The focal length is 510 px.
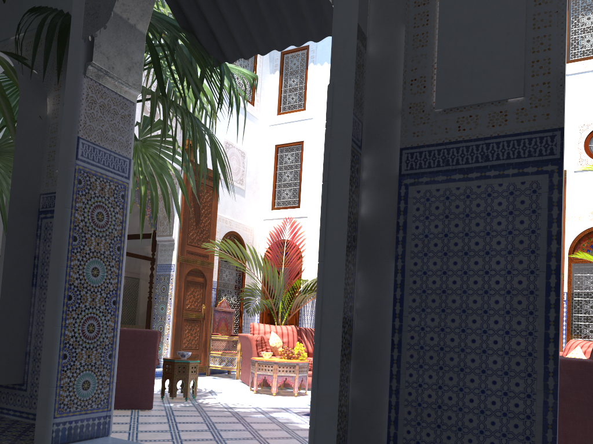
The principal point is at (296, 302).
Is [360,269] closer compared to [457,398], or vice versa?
[457,398]

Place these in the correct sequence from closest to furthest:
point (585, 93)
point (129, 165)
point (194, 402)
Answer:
point (129, 165) → point (194, 402) → point (585, 93)

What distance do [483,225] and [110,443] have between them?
5.28 ft

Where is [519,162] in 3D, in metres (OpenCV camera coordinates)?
(0.65, -0.41, 1.47)

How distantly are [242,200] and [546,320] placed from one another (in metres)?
5.96

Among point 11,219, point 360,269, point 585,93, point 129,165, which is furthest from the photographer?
point 585,93

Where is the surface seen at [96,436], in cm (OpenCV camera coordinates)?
(-82, 55, 209)

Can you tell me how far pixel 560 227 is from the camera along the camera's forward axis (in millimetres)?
1405

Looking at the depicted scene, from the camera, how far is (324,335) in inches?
55.2

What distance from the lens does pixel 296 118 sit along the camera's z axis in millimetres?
7288

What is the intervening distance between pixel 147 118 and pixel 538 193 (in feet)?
9.20

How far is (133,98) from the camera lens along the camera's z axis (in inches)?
87.3

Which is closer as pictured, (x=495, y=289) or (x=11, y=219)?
(x=495, y=289)

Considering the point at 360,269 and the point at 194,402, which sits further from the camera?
the point at 194,402

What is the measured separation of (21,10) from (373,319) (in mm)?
2577

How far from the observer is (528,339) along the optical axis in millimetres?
1419

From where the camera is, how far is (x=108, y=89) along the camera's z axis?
6.94 ft

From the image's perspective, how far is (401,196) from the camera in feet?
5.34

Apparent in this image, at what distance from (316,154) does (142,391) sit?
15.6 ft

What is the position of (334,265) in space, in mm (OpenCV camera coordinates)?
(105, -103, 1406)

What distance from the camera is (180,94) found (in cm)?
254

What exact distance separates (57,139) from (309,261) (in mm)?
4719

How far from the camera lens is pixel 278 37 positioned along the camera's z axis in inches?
107
